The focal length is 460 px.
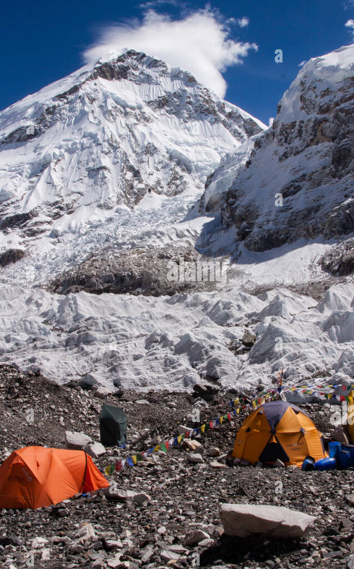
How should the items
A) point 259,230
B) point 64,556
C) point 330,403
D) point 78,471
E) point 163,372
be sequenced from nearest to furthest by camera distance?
point 64,556
point 78,471
point 330,403
point 163,372
point 259,230

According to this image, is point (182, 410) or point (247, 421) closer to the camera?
point (247, 421)

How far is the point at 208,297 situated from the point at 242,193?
49.5 m

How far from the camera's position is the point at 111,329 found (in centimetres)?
2367

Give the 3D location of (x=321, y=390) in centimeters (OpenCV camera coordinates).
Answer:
(470, 344, 1468)

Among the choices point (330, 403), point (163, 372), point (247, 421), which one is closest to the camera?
point (247, 421)

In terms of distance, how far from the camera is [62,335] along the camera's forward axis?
23627 millimetres

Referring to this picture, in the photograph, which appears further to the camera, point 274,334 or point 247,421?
point 274,334

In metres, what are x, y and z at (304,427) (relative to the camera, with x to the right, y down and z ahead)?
(2.98, 3.34, 10.54)

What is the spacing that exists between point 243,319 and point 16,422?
13424 millimetres

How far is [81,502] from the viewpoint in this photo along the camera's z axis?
338 inches

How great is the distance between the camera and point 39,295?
102ft

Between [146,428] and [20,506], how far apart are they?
6.66 m

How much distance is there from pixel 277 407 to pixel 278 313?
12331 millimetres

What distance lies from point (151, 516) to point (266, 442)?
3.72 meters

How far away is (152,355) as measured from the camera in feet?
67.1

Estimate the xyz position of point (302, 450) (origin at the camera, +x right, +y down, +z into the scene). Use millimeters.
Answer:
(2872, 3809, 10291)

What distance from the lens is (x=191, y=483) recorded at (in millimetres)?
9261

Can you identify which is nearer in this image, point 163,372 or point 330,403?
point 330,403

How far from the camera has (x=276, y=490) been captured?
798 centimetres

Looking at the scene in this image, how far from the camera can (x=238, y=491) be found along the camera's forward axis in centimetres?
807

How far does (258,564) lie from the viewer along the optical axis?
206 inches

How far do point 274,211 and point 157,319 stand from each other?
4533 centimetres
